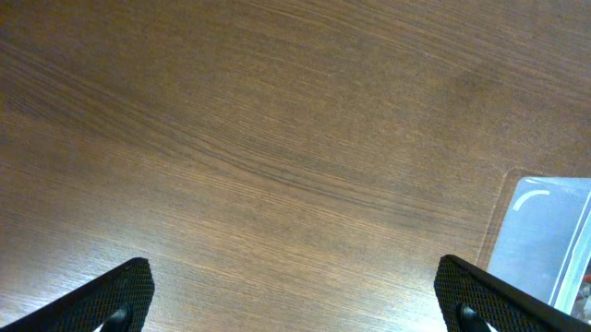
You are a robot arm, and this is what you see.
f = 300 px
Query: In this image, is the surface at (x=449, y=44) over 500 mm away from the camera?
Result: No.
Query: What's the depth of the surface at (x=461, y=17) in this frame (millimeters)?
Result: 302 mm.
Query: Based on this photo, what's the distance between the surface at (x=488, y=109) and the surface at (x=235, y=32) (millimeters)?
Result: 270 mm.
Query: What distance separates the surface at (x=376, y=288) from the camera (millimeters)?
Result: 314 mm.
